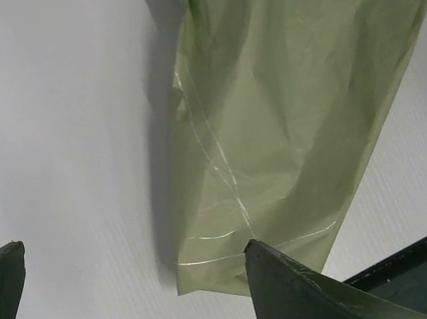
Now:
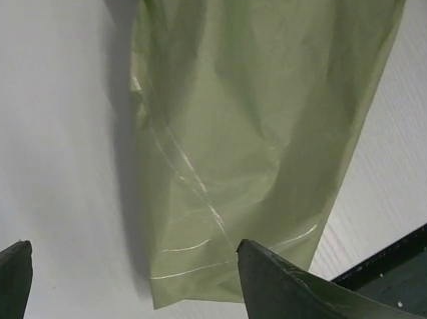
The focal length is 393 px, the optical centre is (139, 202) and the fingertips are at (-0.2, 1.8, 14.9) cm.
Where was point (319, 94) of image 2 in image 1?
[341, 104]
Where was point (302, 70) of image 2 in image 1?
[326, 81]
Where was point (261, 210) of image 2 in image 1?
[283, 207]
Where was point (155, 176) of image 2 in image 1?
[191, 165]
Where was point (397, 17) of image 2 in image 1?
[412, 40]
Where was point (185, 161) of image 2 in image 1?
[220, 152]
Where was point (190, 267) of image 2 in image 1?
[216, 256]
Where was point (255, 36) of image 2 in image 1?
[287, 48]
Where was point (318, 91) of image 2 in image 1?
[340, 101]
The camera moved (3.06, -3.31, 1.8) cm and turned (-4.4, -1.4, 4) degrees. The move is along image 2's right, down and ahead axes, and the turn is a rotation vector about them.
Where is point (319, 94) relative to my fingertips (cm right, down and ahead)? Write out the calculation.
In image 1: (341, 104)
Lens distortion: small
Corrected for the turn = (341, 104) rotated by (4.4, 1.4, -4) degrees = (350, 55)
Disparity in y = 55 - 94 = -39 px
Pixels from centre = 55 - 202 = -147 px
Depth = (focal length × move down - pixels from centre × move ahead) / disparity = (393 × (-3.31) - (-147) × 1.8) / (-39) = (-1300.83 - (-264.6)) / (-39) = -1036.23 / (-39) = 26.6 cm
Right of the camera = (x - centre x) × depth / focal length = (319 - 139) × 26.6 / 393 = 12.2 cm
Down from the camera = (y - centre y) × depth / focal length = (94 - 202) × 26.6 / 393 = -7.3 cm
Offset = (right, down, depth) - fingertips = (12.2, -7.3, 26.6) - (-0.2, 1.8, 14.9) = (12.4, -9.1, 11.7) cm
Would closing now pinch that exact spot? no
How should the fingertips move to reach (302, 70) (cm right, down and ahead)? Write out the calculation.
In image 1: (326, 81)
Lens distortion: small
Corrected for the turn = (326, 81) rotated by (4.4, 1.4, -4) degrees = (333, 32)
Disparity in y = 32 - 70 = -38 px
Pixels from centre = 32 - 202 = -170 px
Depth = (focal length × move down - pixels from centre × move ahead) / disparity = (393 × (-3.31) - (-170) × 1.8) / (-38) = (-1300.83 - (-306)) / (-38) = -994.83 / (-38) = 26.2 cm
Right of the camera = (x - centre x) × depth / focal length = (302 - 139) × 26.2 / 393 = 10.9 cm
Down from the camera = (y - centre y) × depth / focal length = (70 - 202) × 26.2 / 393 = -8.8 cm
Offset = (right, down, depth) - fingertips = (10.9, -8.8, 26.2) - (-0.2, 1.8, 14.9) = (11.1, -10.6, 11.3) cm
Would closing now pinch that exact spot? no
